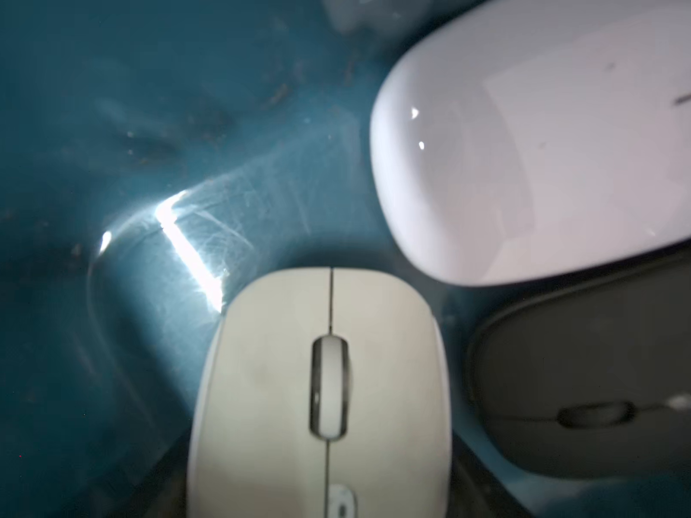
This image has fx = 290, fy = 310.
The z-distance from the camera to pixel (552, 39) is 6.9 centimeters.
The distance from the shiny white mouse located at (550, 143) to pixel (552, 39) is 2.1 centimeters.
The image puts the shiny white mouse located at (550, 143) at a depth of 7.5 centimeters.
Pixel (654, 159) lies at roughly 7.7 centimeters from the camera.
For pixel (596, 182) versus pixel (73, 67), closer to the camera is pixel (73, 67).
The segment joining pixel (267, 143) and pixel (654, 159) has a length of 9.6 centimeters.
Comparing how far pixel (127, 116) and pixel (256, 198) are from the camera, the farther is pixel (256, 198).
The range from the camera to pixel (267, 143) is 7.8 centimeters.
